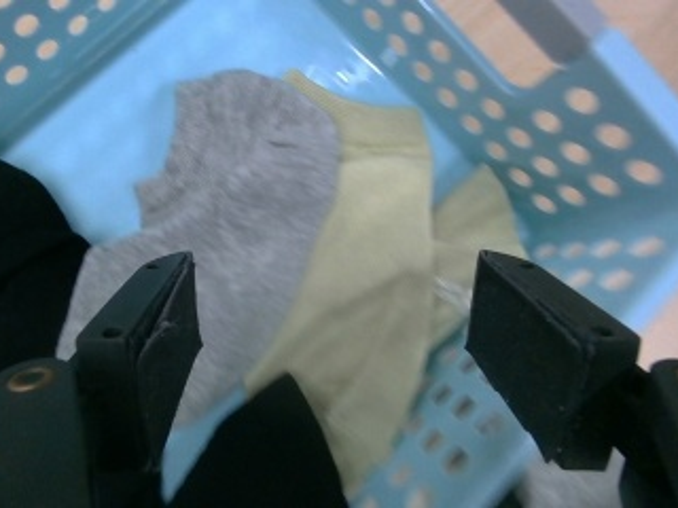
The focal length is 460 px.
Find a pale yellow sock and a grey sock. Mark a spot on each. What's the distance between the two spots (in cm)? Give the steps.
Pale yellow sock: pixel (350, 343), depth ≈ 19.0 cm
Grey sock: pixel (238, 197), depth ≈ 17.7 cm
Gap in the image plane ≈ 7.4 cm
Depth gap = 19.0 - 17.7 = 1.3 cm
Total distance = √(gap in the image plane² + depth gap²) = √(7.4² + 1.3²) = 7.5 cm
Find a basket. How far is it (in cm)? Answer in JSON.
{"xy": [26, 81], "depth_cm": 17.8}
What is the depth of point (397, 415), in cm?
16.4
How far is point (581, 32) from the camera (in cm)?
13.1
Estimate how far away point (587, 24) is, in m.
0.13
